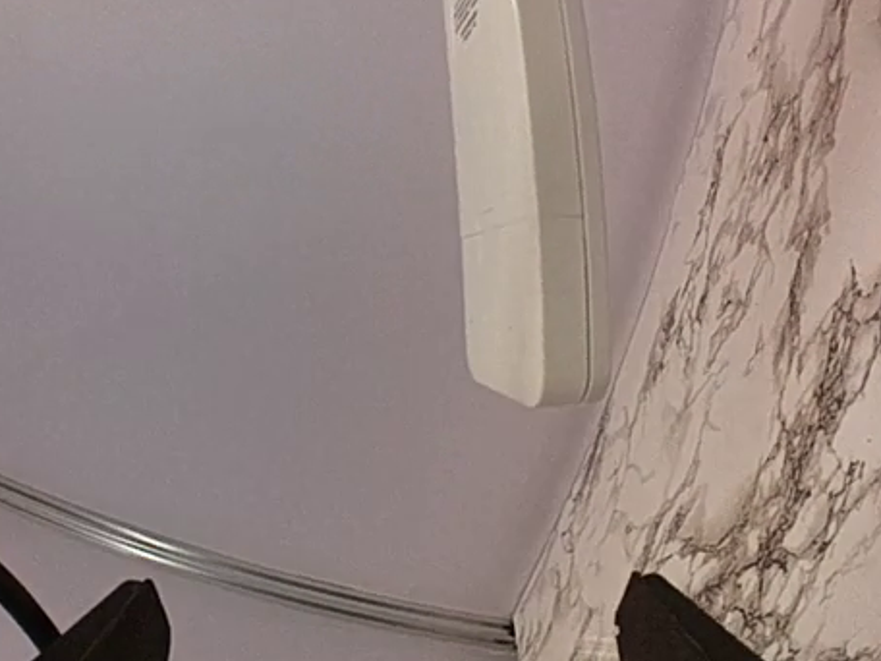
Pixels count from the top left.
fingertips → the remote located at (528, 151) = 8.4 centimeters.
